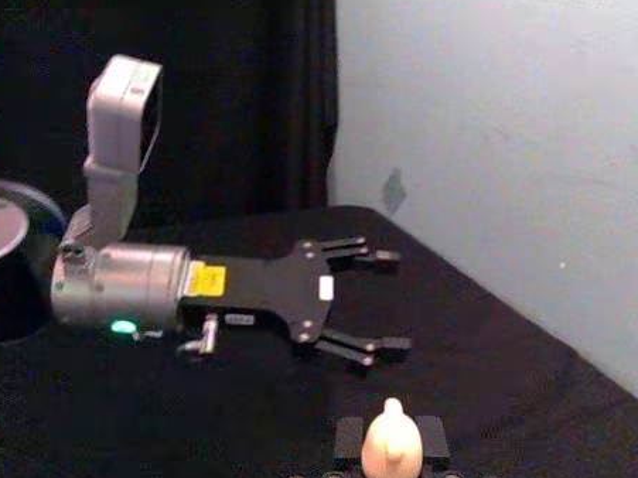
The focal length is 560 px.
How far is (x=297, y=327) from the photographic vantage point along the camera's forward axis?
345mm

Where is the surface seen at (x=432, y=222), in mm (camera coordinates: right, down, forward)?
(152, -22, 740)

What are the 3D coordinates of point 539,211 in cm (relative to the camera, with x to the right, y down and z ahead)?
(22.6, -2.8, 55.4)

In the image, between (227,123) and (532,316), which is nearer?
(532,316)

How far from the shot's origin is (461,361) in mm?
512

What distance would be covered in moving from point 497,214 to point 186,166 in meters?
0.522

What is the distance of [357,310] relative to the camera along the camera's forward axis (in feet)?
1.977

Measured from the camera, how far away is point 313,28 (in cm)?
89.8

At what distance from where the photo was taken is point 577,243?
514 mm

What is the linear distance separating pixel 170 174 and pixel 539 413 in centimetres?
67.8

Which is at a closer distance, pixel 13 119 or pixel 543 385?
pixel 543 385

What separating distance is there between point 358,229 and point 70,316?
1.658 feet

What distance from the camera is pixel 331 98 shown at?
0.940m

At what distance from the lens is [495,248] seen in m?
0.626

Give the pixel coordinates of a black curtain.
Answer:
(128,17)

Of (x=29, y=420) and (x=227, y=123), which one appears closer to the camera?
(x=29, y=420)

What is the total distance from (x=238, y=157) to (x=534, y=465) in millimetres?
699

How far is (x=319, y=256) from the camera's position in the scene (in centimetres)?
38.9
